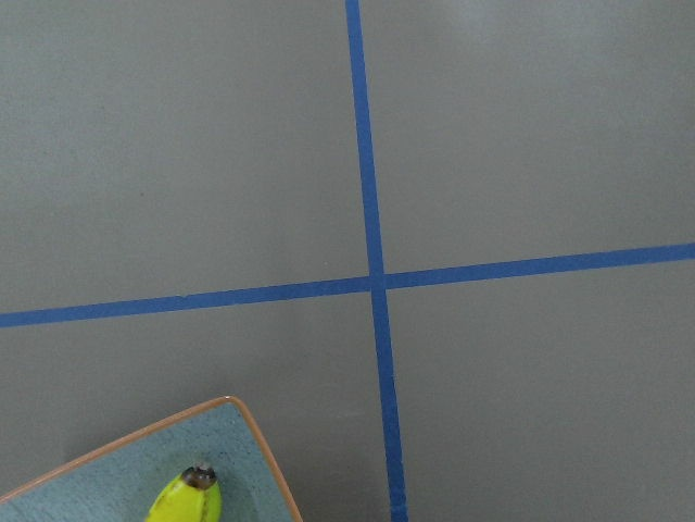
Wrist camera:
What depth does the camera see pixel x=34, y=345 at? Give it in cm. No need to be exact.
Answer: 36 centimeters.
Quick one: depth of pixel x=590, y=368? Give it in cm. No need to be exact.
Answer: 31 centimeters.
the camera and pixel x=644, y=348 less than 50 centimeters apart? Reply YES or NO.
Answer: YES.
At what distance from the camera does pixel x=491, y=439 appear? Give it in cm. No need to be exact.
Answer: 31 centimeters.
